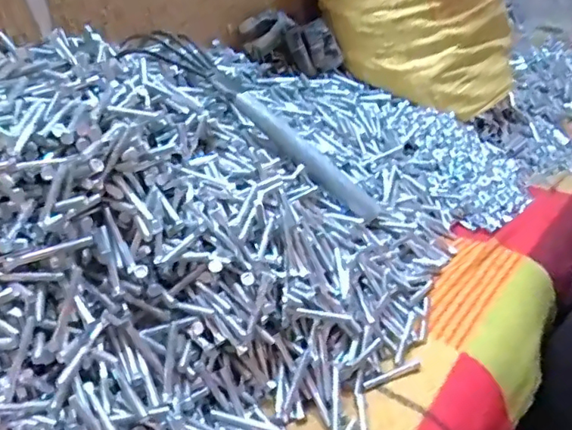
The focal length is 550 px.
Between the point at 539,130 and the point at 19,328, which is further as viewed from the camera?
the point at 539,130

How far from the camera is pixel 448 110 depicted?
79.1 centimetres

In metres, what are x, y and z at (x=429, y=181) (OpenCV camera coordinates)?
(0.182, -0.043, 0.694)

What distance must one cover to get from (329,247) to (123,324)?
20.0cm

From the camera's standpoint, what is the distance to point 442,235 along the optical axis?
651 millimetres

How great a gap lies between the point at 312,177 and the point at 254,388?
0.220m

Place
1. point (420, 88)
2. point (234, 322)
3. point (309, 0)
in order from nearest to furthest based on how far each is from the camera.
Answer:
point (234, 322) < point (420, 88) < point (309, 0)

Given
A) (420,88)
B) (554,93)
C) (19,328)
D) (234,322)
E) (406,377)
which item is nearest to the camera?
(19,328)

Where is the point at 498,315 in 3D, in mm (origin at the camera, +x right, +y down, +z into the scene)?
(214, 101, 549)

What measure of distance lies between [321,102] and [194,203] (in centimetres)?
35.1

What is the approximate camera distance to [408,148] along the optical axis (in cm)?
72.5

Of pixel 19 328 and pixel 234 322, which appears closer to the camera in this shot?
pixel 19 328

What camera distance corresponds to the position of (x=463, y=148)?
740mm

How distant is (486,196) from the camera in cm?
70.0

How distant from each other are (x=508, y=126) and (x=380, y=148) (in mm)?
303

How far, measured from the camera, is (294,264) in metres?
0.466

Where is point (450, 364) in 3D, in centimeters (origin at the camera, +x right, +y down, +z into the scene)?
(14.5, 13.2, 48.0)

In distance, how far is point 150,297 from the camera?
0.415 m

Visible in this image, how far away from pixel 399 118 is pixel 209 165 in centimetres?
35.8

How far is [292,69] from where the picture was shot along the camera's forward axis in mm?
820

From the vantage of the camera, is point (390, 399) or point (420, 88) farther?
point (420, 88)

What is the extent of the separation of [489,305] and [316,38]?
441mm

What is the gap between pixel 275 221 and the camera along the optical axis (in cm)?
47.1
